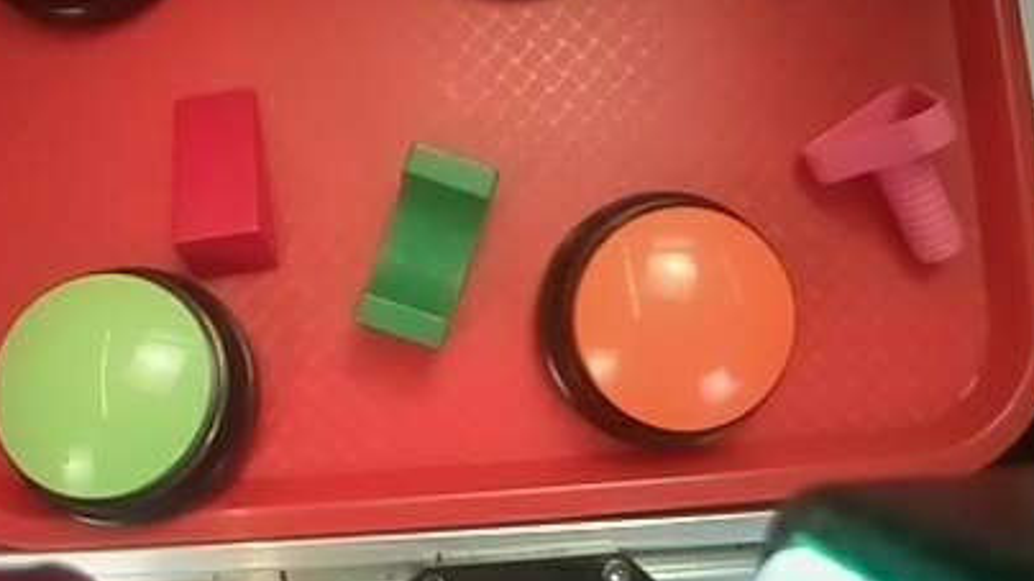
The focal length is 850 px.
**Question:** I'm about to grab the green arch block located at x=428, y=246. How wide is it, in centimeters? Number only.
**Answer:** 3.0

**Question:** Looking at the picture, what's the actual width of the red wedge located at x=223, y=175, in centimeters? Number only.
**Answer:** 3.1

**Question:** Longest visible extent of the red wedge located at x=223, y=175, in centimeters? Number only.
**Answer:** 6.4

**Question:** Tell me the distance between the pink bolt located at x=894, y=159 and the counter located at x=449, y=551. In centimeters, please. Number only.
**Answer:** 20.3

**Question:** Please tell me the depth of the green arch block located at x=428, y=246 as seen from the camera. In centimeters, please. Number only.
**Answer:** 28.8

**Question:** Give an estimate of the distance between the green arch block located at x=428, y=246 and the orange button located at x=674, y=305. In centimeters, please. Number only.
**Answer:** 8.4

